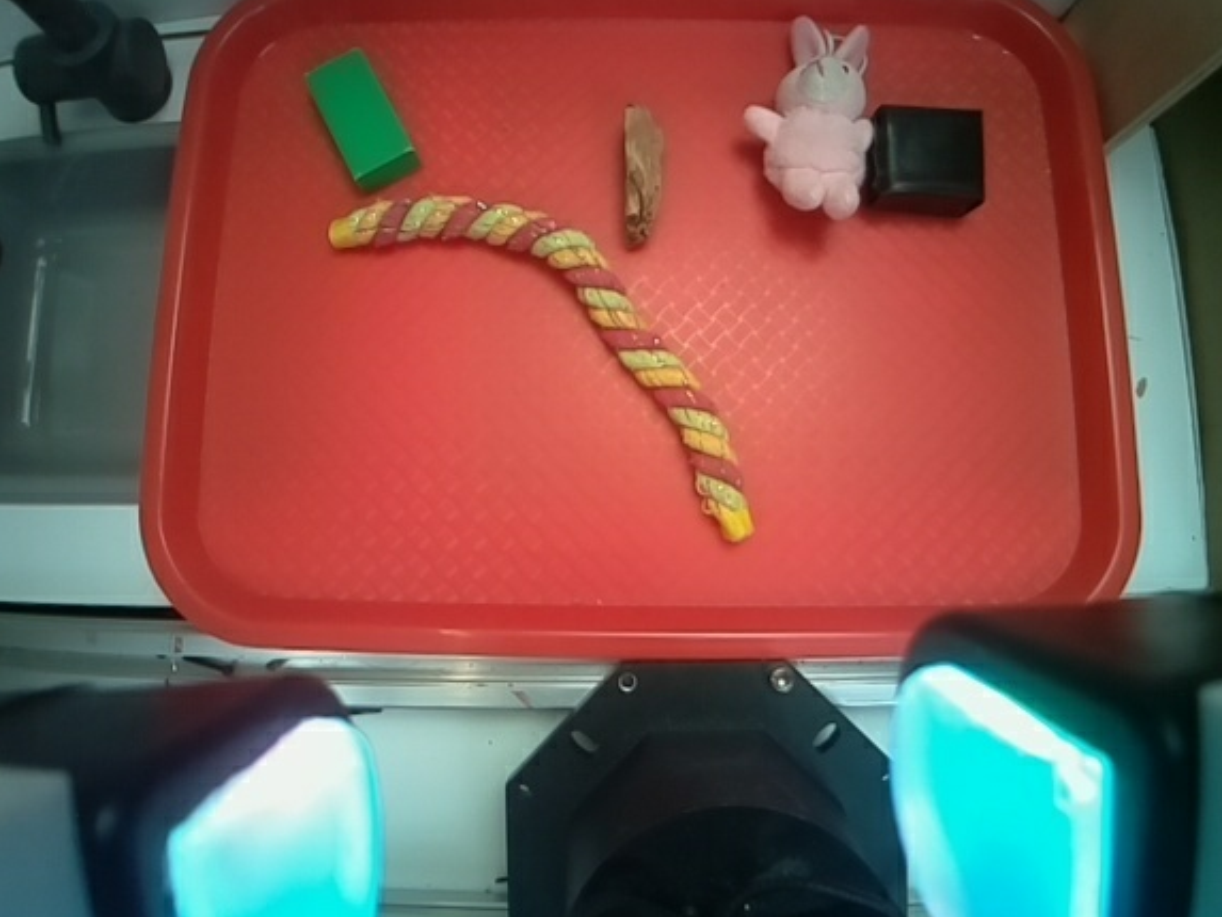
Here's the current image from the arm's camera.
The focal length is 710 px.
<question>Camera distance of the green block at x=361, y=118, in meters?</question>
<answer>0.296 meters</answer>
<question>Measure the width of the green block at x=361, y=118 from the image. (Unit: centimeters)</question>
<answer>2.9 centimeters</answer>
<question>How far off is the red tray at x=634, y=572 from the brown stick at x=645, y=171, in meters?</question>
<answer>0.163 meters</answer>
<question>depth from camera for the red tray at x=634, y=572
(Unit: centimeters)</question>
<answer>28.6 centimeters</answer>
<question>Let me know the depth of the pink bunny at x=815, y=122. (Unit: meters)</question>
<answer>0.281 meters</answer>
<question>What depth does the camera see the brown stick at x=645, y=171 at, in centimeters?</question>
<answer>28.5 centimeters</answer>
